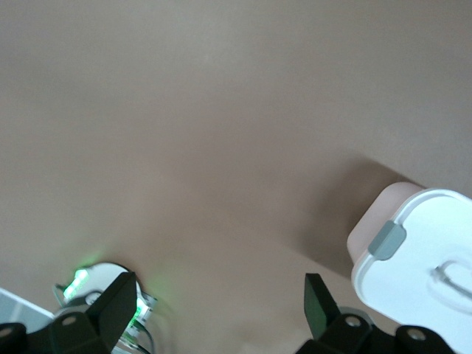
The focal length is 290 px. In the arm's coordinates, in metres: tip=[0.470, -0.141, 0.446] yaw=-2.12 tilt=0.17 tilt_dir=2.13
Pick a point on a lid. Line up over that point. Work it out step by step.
Lid: at (411, 276)
Where the gripper would land: (249, 158)
Gap right in the picture ~ 0.278 m
Gap up in the picture ~ -0.180 m
Picture right, in the arm's axes = (cos(yaw), sin(yaw)) = (cos(-2.12), sin(-2.12)) = (-0.522, -0.853)
Picture up, in the arm's axes = (-sin(yaw), cos(yaw)) = (0.853, -0.522)
Move = gap right * picture right + gap up * picture up = 0.278 * (-0.522, -0.853) + (-0.180) * (0.853, -0.522) = (-0.299, -0.143) m
Goal = tip + move = (0.470, -0.141) + (-0.299, -0.143) = (0.171, -0.284) m
Length of the move = sqrt((-0.299)**2 + (-0.143)**2) = 0.331 m
Lined up to begin with (within 0.02 m)? 0.331 >= 0.02, so no
